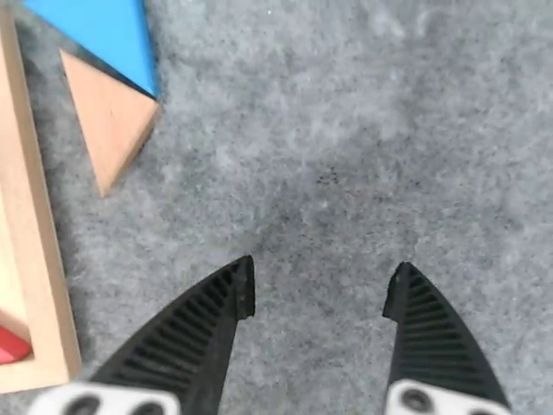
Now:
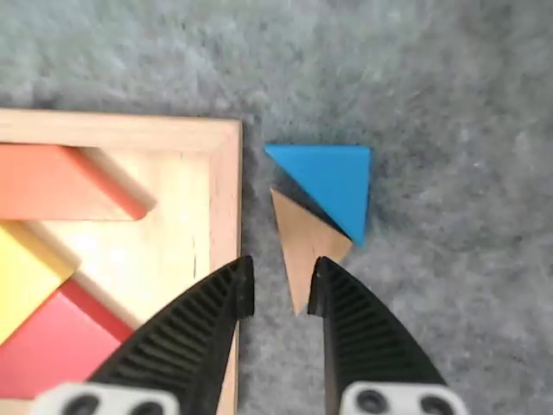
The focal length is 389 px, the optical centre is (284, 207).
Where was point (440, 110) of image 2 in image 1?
out of view
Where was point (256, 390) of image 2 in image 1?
[101, 311]
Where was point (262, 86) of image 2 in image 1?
out of view
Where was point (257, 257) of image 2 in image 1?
[57, 141]
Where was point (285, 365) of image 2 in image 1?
[125, 269]
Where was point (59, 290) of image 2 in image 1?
out of view
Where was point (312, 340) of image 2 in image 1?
[147, 229]
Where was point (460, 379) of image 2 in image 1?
[326, 239]
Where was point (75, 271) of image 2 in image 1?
out of view
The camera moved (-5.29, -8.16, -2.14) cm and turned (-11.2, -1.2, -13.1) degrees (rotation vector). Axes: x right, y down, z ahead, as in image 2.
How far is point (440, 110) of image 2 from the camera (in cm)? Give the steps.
Same point in image 1: out of view, so can't triangulate
Estimated depth: about 13.0 cm
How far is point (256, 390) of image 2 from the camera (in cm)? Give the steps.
Same point in image 1: (101, 311)
Lens distortion: small
Without the rotation = (101, 311) rotated by (11.2, 1.2, 13.1) degrees = (105, 191)
Disparity in y = 191 - 390 = -199 px
Pixels from centre = 191 - 207 = -16 px
Depth = (focal length * move down - pixels from centre * move ahead) / disparity = (389 * (-8.16) - (-16) * (-2.14)) / (-199) = (-3174.24 - 34.24) / (-199) = -3208.48 / (-199) = 16.1 cm
